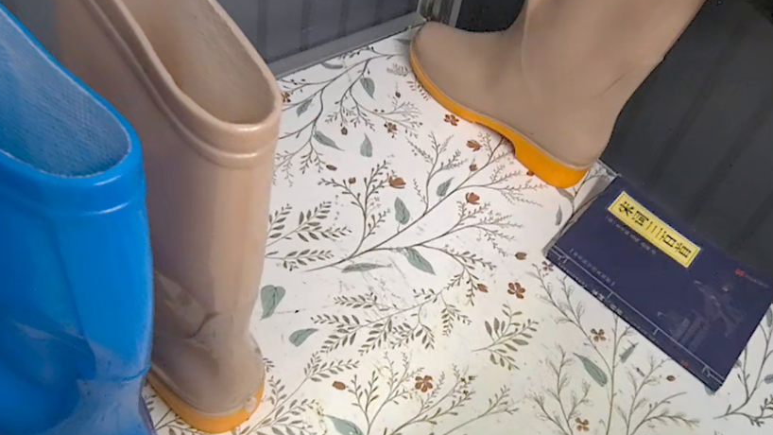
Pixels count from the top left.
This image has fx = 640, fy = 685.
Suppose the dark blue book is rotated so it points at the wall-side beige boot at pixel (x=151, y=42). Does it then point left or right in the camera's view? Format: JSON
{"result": "left"}

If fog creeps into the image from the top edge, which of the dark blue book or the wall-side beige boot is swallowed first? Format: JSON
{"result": "the wall-side beige boot"}

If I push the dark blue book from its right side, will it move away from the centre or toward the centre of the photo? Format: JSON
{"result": "toward the centre"}

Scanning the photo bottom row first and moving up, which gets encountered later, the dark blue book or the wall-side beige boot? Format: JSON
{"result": "the wall-side beige boot"}

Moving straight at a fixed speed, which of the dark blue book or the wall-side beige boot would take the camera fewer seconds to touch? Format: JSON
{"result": "the wall-side beige boot"}

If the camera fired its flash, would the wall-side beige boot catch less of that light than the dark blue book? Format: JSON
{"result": "no"}

